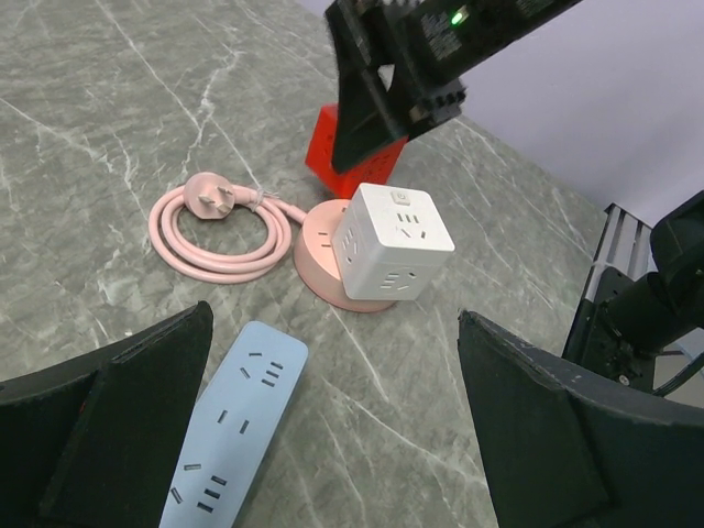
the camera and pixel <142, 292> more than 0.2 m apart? Yes
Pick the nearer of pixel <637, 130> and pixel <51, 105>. Pixel <51, 105>
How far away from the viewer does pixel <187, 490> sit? 0.199 m
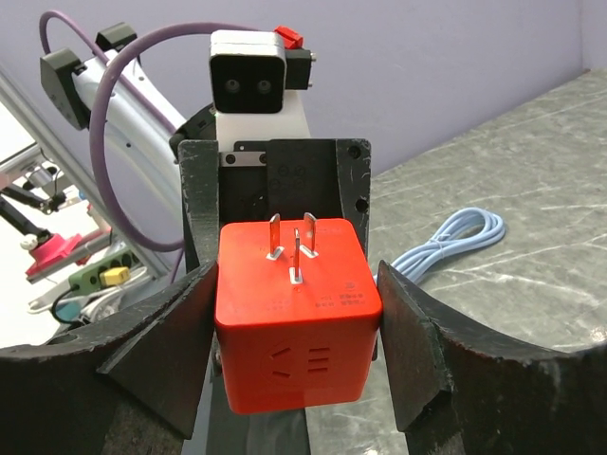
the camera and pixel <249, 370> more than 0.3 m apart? No
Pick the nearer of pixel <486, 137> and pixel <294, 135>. Pixel <294, 135>
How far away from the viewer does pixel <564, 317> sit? 0.354 m
